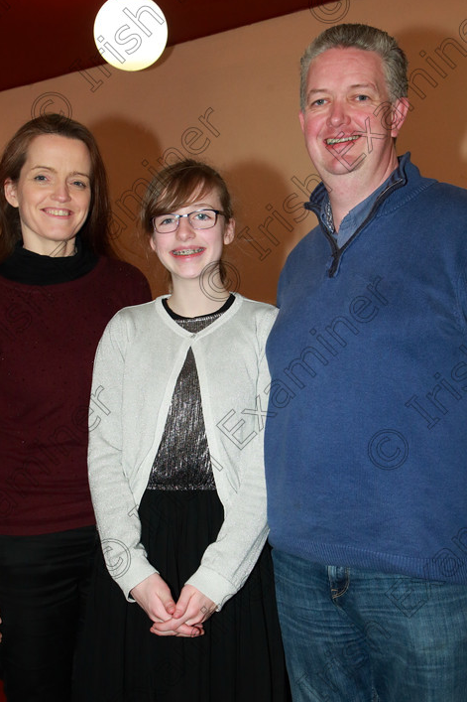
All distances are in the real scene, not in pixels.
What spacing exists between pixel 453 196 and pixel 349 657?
794mm

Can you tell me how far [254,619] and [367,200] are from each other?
798 millimetres

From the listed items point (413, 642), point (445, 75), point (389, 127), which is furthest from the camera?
point (445, 75)

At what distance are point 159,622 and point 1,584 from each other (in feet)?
1.18

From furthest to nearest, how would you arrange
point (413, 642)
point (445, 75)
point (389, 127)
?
point (445, 75), point (389, 127), point (413, 642)

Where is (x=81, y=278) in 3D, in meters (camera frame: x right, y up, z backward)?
(-0.33, 0.16, -1.46)

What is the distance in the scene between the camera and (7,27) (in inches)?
128

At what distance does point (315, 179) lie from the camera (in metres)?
3.43

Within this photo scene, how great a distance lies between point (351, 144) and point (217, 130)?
8.51ft

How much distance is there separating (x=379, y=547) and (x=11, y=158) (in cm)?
109

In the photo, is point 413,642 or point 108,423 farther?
point 108,423

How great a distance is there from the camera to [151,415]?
1.26m

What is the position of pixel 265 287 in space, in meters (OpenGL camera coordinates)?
(0.17, 0.34, -3.60)

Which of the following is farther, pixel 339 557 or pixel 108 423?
pixel 108 423

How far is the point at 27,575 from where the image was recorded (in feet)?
4.27

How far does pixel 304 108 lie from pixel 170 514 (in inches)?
32.2

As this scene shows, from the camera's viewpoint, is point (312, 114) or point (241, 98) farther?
point (241, 98)

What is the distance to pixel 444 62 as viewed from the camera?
10.4 feet

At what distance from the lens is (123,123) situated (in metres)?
3.85

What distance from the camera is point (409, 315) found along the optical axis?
1.08 m

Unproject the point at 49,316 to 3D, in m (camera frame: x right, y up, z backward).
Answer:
(-0.39, 0.07, -1.40)

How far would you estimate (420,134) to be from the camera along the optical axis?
3207 mm

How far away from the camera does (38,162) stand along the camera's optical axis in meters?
1.43
